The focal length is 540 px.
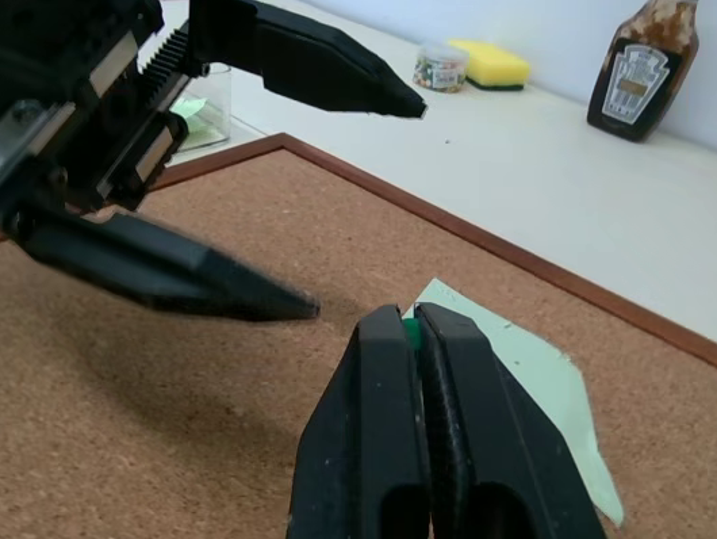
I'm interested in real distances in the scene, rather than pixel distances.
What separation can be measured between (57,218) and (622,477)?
208mm

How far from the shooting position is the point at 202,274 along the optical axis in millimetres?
124

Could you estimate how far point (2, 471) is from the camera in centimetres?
16.6

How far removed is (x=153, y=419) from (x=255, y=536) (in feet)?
0.19

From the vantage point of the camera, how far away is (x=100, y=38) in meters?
0.13

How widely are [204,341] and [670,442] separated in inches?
7.79

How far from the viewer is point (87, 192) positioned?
0.15 m

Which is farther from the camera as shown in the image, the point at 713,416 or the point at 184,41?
the point at 713,416

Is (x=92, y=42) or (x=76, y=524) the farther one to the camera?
(x=76, y=524)

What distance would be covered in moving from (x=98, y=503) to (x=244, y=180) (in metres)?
0.23

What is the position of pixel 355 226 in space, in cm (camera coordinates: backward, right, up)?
(-31.7, -0.2, 2.6)

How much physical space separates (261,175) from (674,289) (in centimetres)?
27.3

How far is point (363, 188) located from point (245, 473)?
0.729 feet

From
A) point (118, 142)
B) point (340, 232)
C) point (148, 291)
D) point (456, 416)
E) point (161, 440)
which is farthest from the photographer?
point (340, 232)

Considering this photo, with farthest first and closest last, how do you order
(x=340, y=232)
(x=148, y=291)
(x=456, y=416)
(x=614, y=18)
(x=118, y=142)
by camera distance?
(x=614, y=18), (x=340, y=232), (x=118, y=142), (x=148, y=291), (x=456, y=416)

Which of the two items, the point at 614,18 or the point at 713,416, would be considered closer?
the point at 713,416

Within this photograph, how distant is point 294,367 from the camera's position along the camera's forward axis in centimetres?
22.0

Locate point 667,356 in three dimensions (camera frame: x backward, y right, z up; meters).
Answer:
(-0.260, 0.153, -0.043)

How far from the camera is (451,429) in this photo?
6.4 cm

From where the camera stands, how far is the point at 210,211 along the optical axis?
309mm

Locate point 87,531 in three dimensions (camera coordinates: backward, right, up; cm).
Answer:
(-15.5, -8.1, -7.8)

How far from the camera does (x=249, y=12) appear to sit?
0.541 feet

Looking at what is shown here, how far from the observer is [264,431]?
0.19 meters
